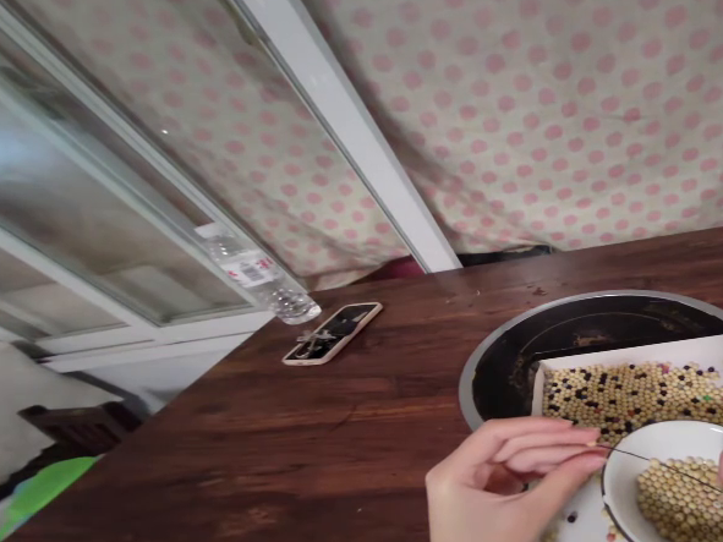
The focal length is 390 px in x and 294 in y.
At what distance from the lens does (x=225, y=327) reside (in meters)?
1.29

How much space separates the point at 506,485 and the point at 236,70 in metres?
0.79

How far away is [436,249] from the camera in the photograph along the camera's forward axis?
729 mm

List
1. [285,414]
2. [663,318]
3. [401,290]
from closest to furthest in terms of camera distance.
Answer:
[663,318] < [285,414] < [401,290]

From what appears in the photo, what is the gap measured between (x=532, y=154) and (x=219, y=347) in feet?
3.52

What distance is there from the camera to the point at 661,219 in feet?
1.87

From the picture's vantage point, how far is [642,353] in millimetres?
307

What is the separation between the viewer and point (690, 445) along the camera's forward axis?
184 millimetres

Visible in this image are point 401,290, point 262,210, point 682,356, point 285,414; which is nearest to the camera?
point 682,356

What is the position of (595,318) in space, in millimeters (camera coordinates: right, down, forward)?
(259, 68, 398)

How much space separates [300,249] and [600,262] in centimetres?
63.4

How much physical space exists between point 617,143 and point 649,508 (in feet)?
2.09

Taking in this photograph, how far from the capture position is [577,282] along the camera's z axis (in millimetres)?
499

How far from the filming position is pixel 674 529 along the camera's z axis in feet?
0.50

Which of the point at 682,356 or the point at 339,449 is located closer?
the point at 682,356

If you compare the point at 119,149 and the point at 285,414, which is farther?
the point at 119,149

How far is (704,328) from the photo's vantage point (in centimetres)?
29.6

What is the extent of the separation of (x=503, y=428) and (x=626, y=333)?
0.27 metres

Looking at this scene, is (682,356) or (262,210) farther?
(262,210)

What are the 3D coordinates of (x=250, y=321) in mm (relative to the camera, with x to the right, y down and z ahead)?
(-274, 191, 1295)

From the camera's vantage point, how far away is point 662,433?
18.9 cm

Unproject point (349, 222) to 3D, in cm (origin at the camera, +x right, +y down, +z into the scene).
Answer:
(-1.3, -11.6, 81.6)

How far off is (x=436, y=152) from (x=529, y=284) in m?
0.32
